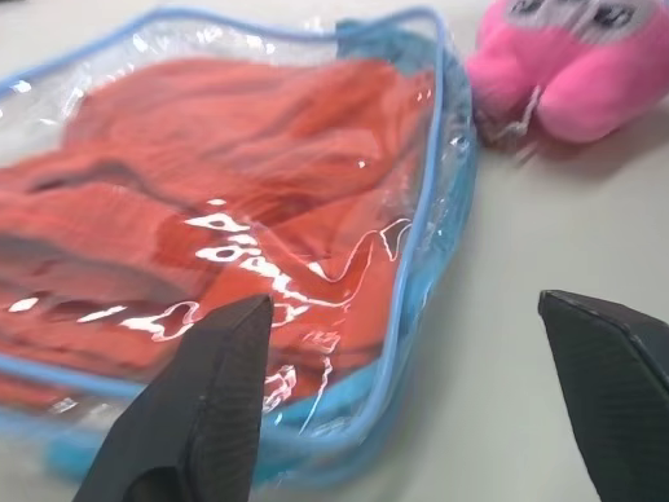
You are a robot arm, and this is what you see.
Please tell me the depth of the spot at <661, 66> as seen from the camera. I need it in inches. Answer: 9.0 in.
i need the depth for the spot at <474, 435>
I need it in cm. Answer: 13.6 cm.
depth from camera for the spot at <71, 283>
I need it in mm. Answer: 165 mm.
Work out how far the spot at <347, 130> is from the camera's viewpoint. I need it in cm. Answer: 21.8 cm.
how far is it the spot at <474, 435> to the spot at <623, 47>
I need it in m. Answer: 0.190 m.
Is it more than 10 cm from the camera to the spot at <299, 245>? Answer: Yes.
